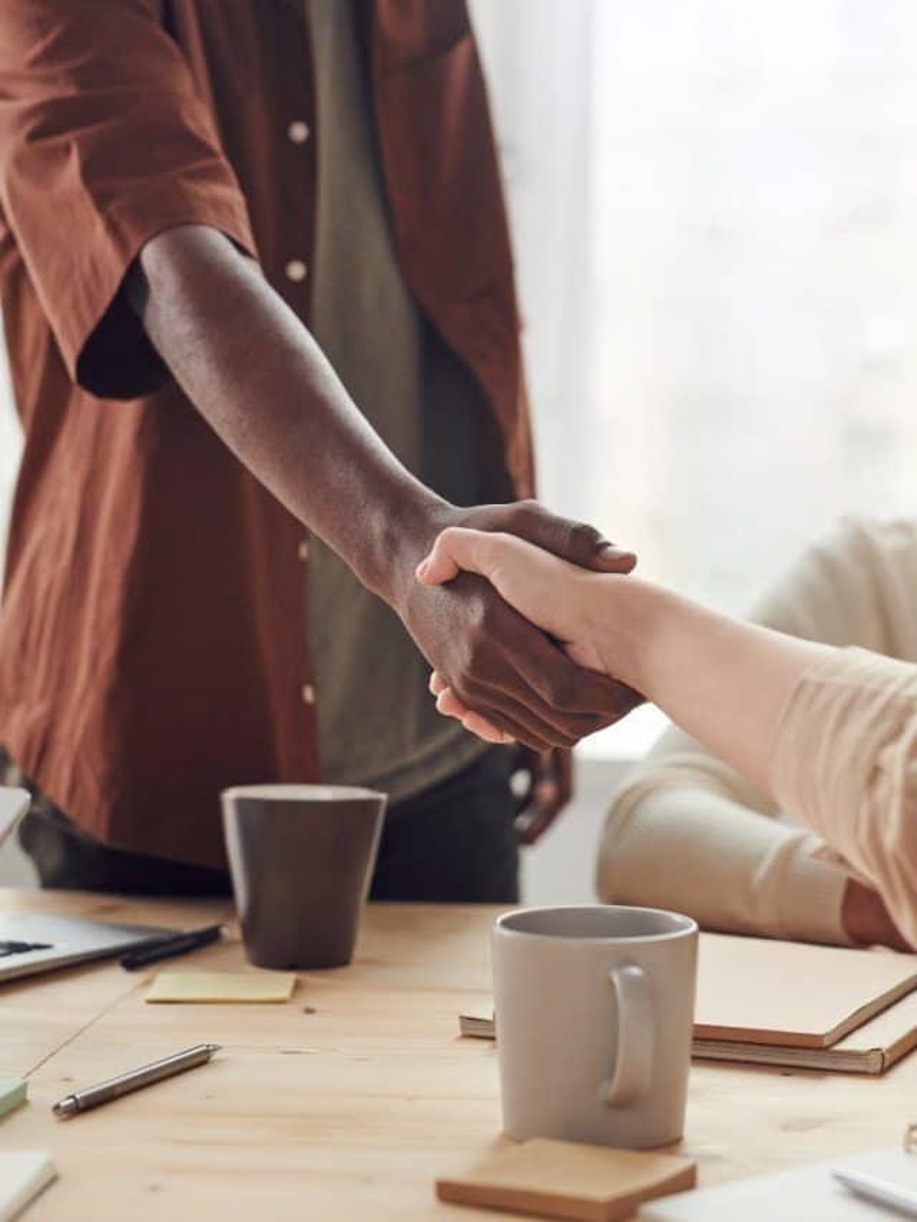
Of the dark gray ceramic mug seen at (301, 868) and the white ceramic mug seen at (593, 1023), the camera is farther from the dark gray ceramic mug.
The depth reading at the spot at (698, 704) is 3.8 ft.
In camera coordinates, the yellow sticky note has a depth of 4.5 ft.
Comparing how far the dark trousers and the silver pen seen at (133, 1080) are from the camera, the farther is the dark trousers.
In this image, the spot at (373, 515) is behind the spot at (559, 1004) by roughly 1.1 ft.
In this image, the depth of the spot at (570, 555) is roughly 4.5 ft.
